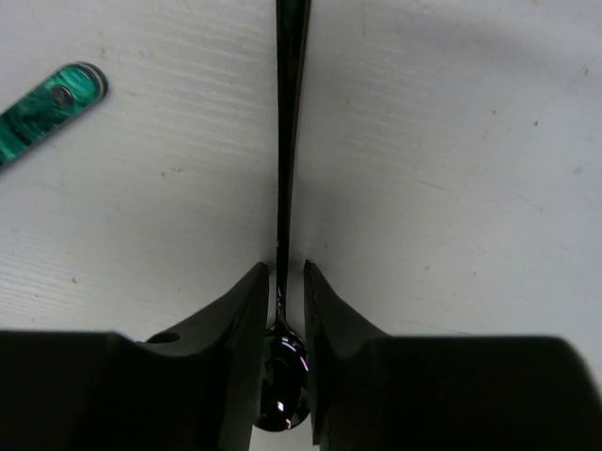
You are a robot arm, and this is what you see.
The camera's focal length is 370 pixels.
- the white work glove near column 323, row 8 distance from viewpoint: can't see any white work glove
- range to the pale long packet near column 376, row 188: not found
- black spoon position in the image: column 289, row 132
